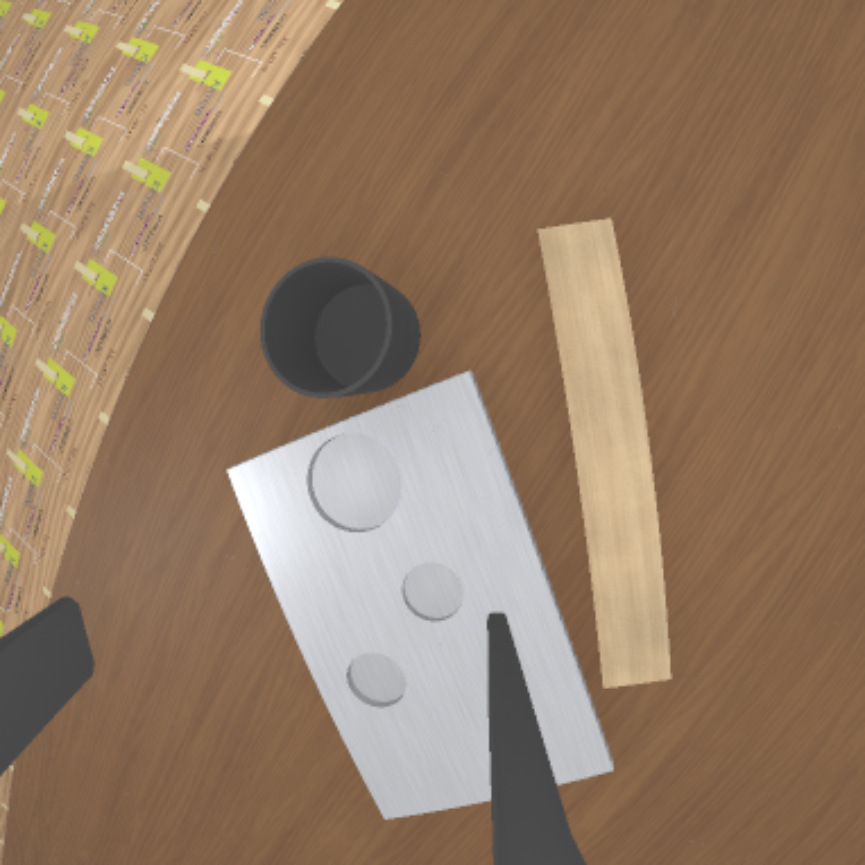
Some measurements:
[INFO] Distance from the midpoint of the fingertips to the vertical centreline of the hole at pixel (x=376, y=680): 4 inches
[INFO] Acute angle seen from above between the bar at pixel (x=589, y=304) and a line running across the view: 80 deg
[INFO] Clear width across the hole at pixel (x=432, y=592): 1 inch
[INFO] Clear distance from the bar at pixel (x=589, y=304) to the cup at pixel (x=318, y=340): 2 inches
